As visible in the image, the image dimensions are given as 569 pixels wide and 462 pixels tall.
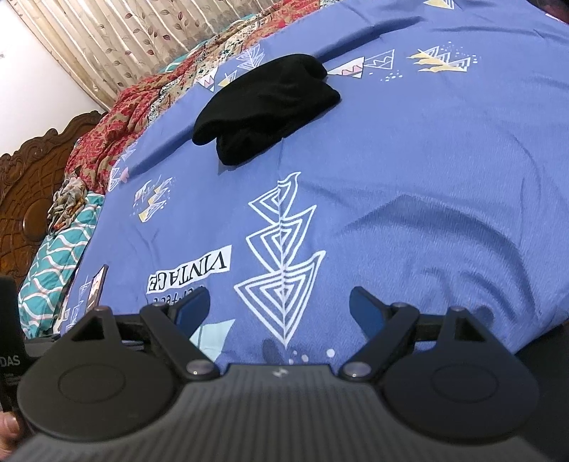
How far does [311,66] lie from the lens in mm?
361

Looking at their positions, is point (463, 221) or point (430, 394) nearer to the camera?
point (430, 394)

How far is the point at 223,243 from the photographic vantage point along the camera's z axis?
0.31 meters

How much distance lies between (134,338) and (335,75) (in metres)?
0.50

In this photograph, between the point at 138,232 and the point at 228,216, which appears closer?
the point at 228,216

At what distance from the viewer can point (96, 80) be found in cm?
119.1

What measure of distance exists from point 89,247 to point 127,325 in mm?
814

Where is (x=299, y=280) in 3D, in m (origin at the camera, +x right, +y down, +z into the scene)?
(0.018, 0.044, 0.218)

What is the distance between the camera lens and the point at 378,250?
0.19m

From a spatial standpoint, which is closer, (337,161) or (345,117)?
(337,161)

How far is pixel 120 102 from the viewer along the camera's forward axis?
108.2 cm

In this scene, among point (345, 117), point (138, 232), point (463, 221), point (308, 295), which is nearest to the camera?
point (463, 221)

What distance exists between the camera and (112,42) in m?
1.02

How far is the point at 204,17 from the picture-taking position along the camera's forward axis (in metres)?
1.01

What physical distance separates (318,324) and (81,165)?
4.002 feet

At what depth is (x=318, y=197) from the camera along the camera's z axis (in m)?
0.26

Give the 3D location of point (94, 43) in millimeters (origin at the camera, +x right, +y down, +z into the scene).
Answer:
(-1092, -1090, 995)

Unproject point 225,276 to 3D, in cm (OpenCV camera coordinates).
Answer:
(-5.6, 5.2, 27.4)

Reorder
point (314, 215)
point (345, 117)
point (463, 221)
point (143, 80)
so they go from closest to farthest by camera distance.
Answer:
point (463, 221), point (314, 215), point (345, 117), point (143, 80)

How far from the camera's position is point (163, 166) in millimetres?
671

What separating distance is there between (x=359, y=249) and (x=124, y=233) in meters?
0.52

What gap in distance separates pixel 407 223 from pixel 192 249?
0.875 feet

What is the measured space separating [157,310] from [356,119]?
0.31m
